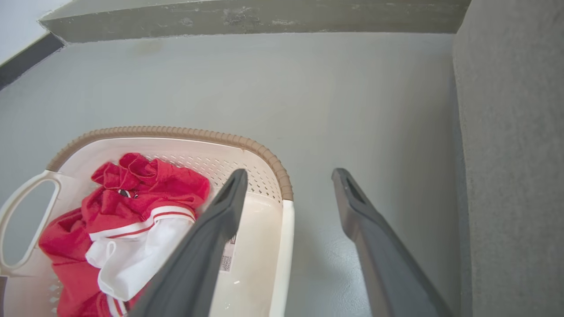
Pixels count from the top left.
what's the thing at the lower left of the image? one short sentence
It's a laundry basket with some fabric inside.
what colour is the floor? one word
Grey
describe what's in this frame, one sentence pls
A two-fingered gripper is above a grey floor, next to a pale plastic basket with red and white clothing in it.
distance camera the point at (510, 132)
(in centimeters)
14.1
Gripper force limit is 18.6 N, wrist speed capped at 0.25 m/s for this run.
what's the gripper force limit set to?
18.6 N
